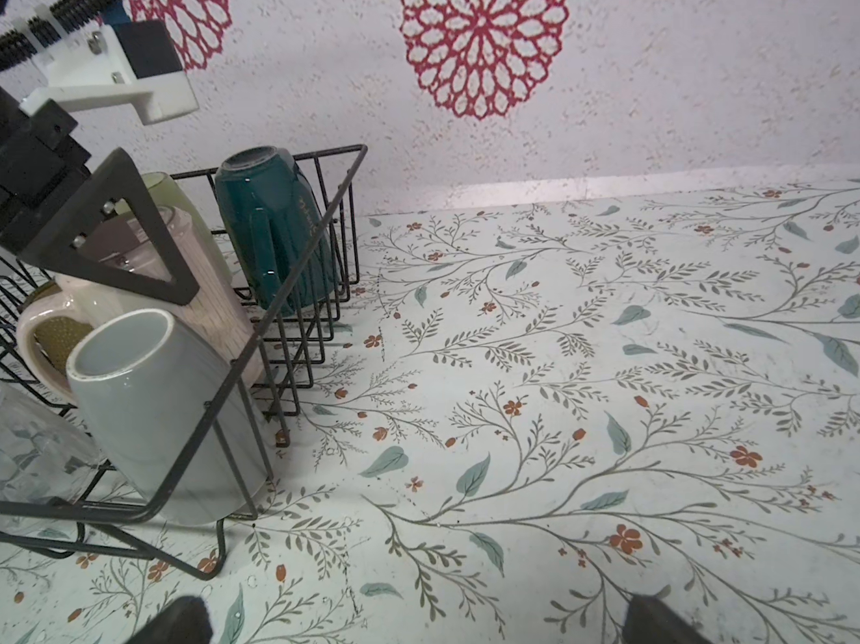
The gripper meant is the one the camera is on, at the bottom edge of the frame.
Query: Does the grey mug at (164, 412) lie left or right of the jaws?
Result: Going by the photo, left.
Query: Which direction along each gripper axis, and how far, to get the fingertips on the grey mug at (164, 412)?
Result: It's 12.2 centimeters left, 2.4 centimeters down and 12.2 centimeters forward.
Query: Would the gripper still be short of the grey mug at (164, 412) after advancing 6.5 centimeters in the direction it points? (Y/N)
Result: Y
